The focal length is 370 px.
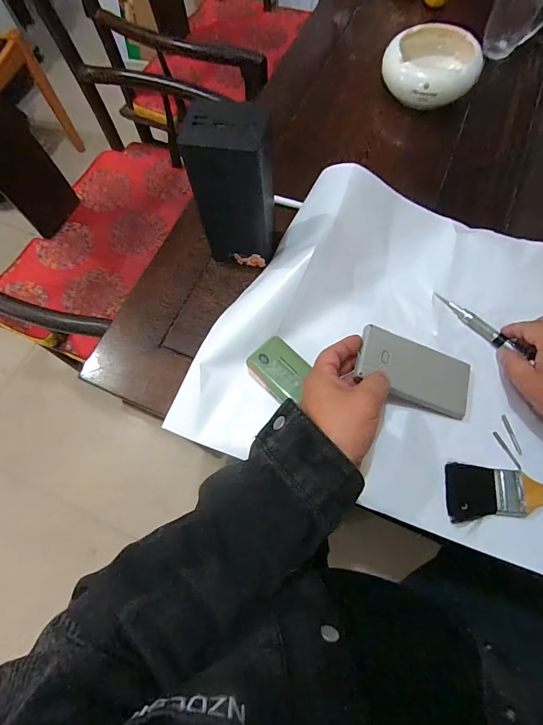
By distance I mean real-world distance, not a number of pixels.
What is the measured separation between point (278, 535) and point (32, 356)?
1.359 m

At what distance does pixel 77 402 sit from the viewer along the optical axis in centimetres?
135.3

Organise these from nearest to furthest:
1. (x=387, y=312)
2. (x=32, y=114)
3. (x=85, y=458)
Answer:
(x=387, y=312) < (x=85, y=458) < (x=32, y=114)

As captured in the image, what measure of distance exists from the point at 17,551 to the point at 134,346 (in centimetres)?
123.8

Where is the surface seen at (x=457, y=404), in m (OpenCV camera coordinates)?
(0.212, 0.047, 0.419)

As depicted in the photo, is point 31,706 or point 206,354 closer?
point 31,706

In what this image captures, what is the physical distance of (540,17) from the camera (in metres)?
0.607

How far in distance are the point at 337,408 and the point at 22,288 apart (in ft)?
2.711

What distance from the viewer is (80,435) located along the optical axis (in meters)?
1.353

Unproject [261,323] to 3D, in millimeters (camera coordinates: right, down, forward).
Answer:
(-13, -48, 458)

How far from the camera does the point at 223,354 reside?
0.453m

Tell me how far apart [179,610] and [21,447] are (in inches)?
51.99

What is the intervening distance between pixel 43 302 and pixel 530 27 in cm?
106.2

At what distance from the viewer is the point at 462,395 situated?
0.420 metres

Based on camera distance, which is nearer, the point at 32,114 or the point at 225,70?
the point at 225,70

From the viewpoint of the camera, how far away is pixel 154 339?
48.5 cm

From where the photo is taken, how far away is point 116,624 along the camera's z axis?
24.8 cm

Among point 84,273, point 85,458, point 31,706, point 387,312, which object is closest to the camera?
point 31,706

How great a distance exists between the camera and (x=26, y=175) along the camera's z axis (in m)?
0.818

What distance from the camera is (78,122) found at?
1.518 metres

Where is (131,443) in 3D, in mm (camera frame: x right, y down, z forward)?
(-522, 302, 1363)

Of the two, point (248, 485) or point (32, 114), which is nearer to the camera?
point (248, 485)

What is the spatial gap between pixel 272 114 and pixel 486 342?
1.677 feet
